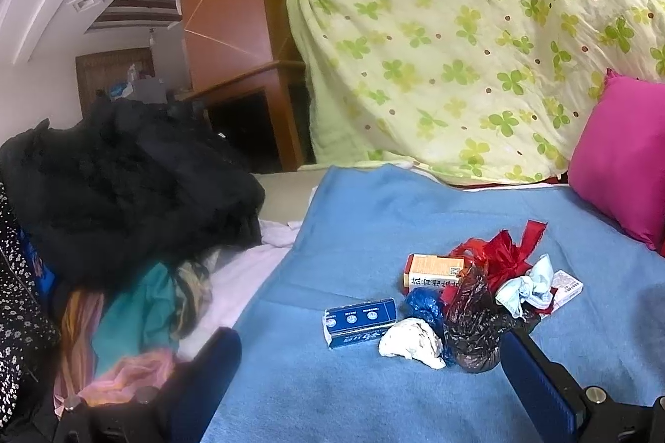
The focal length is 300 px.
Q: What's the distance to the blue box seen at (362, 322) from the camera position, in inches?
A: Roughly 13.4 in.
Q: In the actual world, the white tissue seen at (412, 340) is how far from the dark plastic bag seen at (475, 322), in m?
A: Roughly 0.071 m.
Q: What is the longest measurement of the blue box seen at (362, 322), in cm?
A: Roughly 8.5 cm.
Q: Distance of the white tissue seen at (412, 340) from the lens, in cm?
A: Roughly 31.7 cm.
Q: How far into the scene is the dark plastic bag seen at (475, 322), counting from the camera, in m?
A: Roughly 0.296 m.
